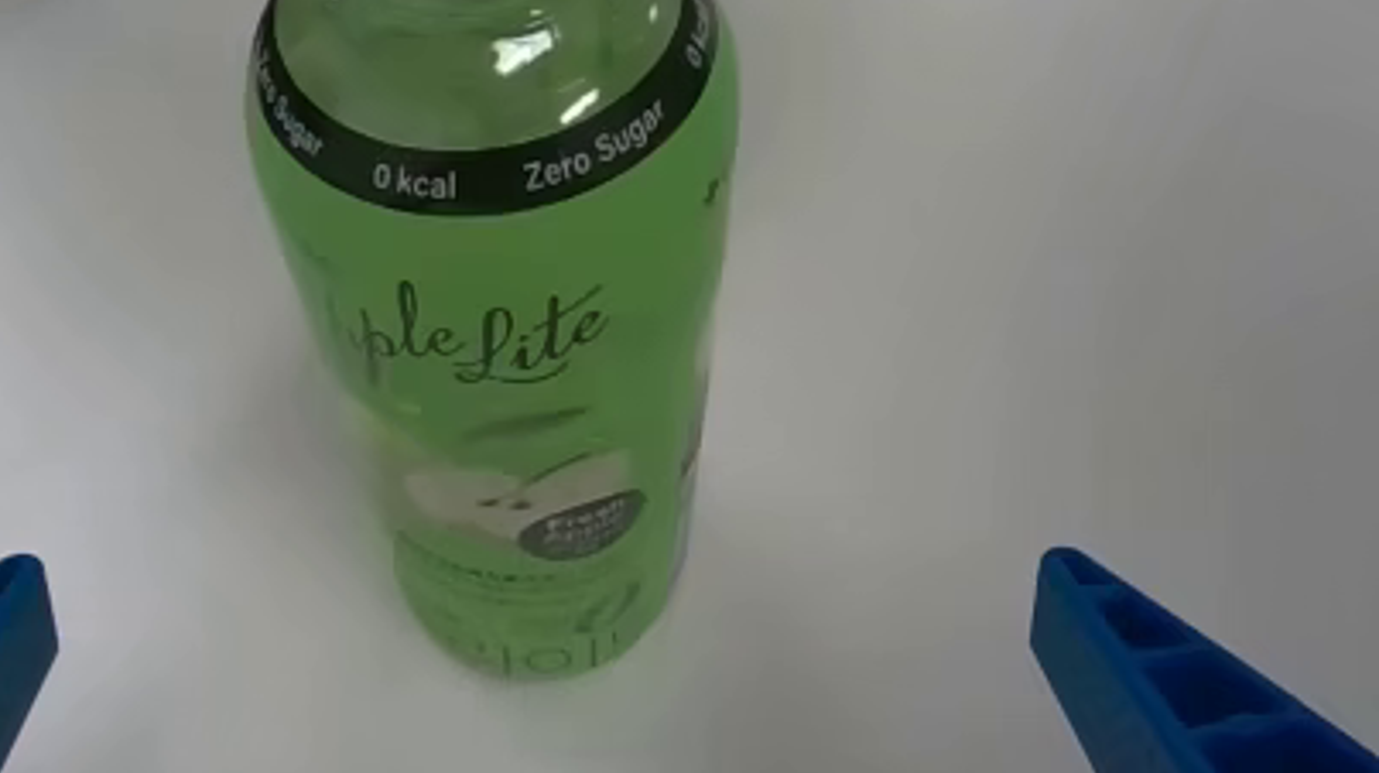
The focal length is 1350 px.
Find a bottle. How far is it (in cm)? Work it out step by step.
Position in the image: (497, 289)
Edge pixels: (251, 150), (733, 150)
Apparent size = 733 − 251 = 482 px
Actual size ≈ 5.9 cm
Depth = focal length × actual size / apparent size = 1350 × 5.9 / 482 = 16.5 cm
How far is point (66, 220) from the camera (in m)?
0.351
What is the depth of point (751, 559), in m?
0.288
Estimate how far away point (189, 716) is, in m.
0.274
